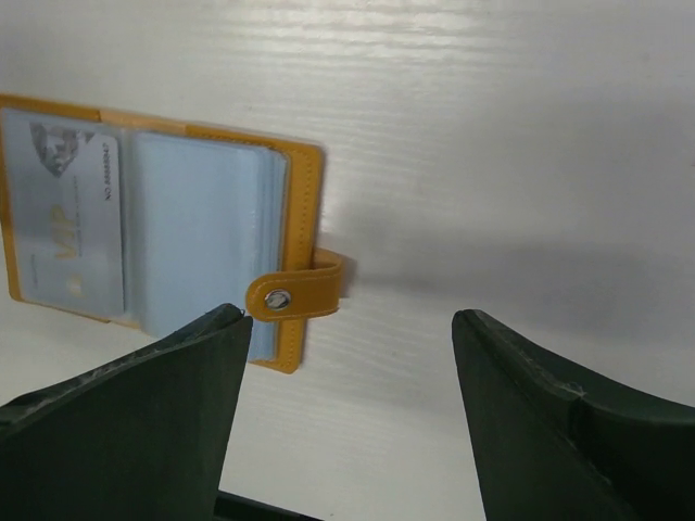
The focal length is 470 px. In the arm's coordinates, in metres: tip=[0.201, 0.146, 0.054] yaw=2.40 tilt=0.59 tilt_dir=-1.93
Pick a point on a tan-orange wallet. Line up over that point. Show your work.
Tan-orange wallet: at (307, 277)
Where the gripper would land: (379, 265)
Error right in the picture ≈ -0.023 m
Error up in the picture ≈ 0.000 m
Picture right, in the arm's axes = (cos(yaw), sin(yaw)) = (cos(2.40), sin(2.40)) = (-0.737, 0.675)
Picture up, in the arm's axes = (-sin(yaw), cos(yaw)) = (-0.675, -0.737)
Move = error right × picture right + error up × picture up = -0.023 × (-0.737, 0.675) + 0.000 × (-0.675, -0.737) = (0.017, -0.016) m
Target = tip + move = (0.201, 0.146) + (0.017, -0.016) = (0.218, 0.130) m
Length of the move = √(0.017² + (-0.016)²) = 0.023 m
Already lined up (within 0.02 m)? 0.023 ≥ 0.02, so no
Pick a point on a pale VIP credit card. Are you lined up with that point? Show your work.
Pale VIP credit card: at (61, 154)
Where the gripper would land: (379, 265)
Error right in the picture ≈ -0.142 m
Error up in the picture ≈ 0.042 m
Picture right, in the arm's axes = (cos(yaw), sin(yaw)) = (cos(2.40), sin(2.40)) = (-0.737, 0.675)
Picture up, in the arm's axes = (-sin(yaw), cos(yaw)) = (-0.675, -0.737)
Move = error right × picture right + error up × picture up = -0.142 × (-0.737, 0.675) + 0.042 × (-0.675, -0.737) = (0.076, -0.127) m
Target = tip + move = (0.201, 0.146) + (0.076, -0.127) = (0.277, 0.019) m
Length of the move = √(0.076² + (-0.127)²) = 0.148 m
Lined up (within 0.02 m)? 0.148 ≥ 0.02, so no
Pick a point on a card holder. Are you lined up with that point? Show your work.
Card holder: at (160, 208)
Where the gripper would land: (379, 265)
Error right in the picture ≈ -0.095 m
Error up in the picture ≈ 0.020 m
Picture right, in the arm's axes = (cos(yaw), sin(yaw)) = (cos(2.40), sin(2.40)) = (-0.737, 0.675)
Picture up, in the arm's axes = (-sin(yaw), cos(yaw)) = (-0.675, -0.737)
Move = error right × picture right + error up × picture up = -0.095 × (-0.737, 0.675) + 0.020 × (-0.675, -0.737) = (0.057, -0.079) m
Target = tip + move = (0.201, 0.146) + (0.057, -0.079) = (0.258, 0.067) m
Length of the move = √(0.057² + (-0.079)²) = 0.097 m
Lined up (within 0.02 m)? 0.097 ≥ 0.02, so no
